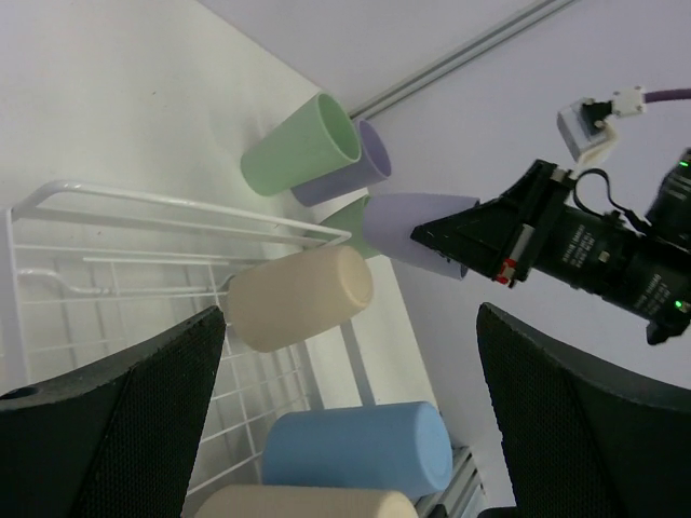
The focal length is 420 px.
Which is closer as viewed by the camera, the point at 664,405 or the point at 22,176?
the point at 664,405

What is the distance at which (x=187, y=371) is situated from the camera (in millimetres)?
116

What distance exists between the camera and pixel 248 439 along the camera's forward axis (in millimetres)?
378

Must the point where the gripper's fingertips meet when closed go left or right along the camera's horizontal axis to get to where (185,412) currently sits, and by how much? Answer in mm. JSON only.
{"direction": "left", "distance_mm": 44}

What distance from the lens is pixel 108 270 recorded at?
1.056 ft

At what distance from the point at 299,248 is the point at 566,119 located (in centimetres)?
34.7

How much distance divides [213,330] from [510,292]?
73.4 centimetres

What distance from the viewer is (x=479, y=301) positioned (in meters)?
0.815

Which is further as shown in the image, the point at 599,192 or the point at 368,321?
the point at 599,192

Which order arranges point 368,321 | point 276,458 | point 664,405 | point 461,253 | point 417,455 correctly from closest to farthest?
point 664,405, point 417,455, point 276,458, point 461,253, point 368,321

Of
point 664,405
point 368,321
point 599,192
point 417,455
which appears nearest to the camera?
point 664,405

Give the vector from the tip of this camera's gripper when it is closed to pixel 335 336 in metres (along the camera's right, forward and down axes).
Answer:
(-0.020, 0.410, 0.081)

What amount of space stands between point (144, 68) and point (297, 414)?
1.230 feet

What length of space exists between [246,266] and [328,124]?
0.665ft

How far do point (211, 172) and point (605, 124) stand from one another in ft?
1.231

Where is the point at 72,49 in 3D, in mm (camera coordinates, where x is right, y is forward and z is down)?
(-243, 365, -185)

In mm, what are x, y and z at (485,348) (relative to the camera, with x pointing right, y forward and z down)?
(44, 138, 29)

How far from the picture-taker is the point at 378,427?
29.0cm

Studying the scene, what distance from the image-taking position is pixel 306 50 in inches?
28.14

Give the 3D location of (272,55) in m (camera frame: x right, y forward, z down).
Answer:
(-0.131, 0.696, -0.340)

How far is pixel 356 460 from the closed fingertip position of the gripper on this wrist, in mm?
186

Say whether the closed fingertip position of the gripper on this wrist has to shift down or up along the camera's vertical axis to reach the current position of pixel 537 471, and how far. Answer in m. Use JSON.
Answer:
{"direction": "down", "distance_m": 0.032}

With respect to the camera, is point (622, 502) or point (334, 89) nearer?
point (622, 502)

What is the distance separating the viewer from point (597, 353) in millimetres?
716

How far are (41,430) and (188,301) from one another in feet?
1.081

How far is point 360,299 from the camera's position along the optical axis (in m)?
0.327

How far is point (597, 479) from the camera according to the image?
2.94 inches
